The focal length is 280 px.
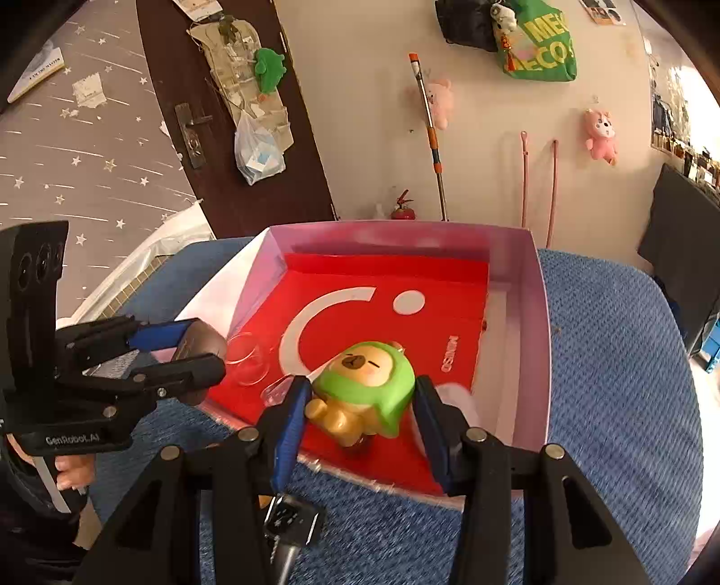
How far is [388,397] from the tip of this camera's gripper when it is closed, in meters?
0.03

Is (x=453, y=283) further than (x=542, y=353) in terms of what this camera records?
Yes

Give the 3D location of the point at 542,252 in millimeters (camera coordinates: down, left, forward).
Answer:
(-77, -232, 292)

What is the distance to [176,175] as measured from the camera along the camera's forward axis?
62.4 centimetres

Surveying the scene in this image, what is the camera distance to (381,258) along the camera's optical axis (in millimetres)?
295

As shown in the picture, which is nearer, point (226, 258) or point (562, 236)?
point (226, 258)

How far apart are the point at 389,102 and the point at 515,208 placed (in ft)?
2.53

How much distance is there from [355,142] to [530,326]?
1.36 meters

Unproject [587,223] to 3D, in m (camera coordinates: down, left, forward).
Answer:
(-0.433, -1.100, 0.955)

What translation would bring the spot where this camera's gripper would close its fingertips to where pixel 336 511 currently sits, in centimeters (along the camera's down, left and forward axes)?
(9.9, 1.7, 2.3)

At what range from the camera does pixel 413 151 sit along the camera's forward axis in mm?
1140

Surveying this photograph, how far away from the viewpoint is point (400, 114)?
3.356 feet

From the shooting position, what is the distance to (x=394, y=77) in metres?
0.89

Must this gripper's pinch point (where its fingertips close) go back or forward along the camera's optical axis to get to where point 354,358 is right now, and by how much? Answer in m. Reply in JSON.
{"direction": "back", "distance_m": 0.018}

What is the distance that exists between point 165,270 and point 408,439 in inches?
25.45

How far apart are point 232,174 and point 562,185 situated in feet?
4.61

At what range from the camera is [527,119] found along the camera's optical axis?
78.8 centimetres

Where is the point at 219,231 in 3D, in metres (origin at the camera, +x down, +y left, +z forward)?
(-0.295, 0.517, 0.889)

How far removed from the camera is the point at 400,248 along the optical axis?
285 mm

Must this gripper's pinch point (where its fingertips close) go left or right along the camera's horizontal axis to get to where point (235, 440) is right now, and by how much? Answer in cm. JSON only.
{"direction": "left", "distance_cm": 3.8}

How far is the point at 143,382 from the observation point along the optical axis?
0.10 meters

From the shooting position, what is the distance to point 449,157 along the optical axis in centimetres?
107.9

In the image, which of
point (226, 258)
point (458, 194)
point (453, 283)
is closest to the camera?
point (453, 283)

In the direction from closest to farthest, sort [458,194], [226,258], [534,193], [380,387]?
[380,387]
[226,258]
[534,193]
[458,194]

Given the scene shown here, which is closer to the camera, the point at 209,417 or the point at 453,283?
the point at 209,417

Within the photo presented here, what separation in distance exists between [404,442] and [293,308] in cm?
19.8

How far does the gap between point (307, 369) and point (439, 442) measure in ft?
0.62
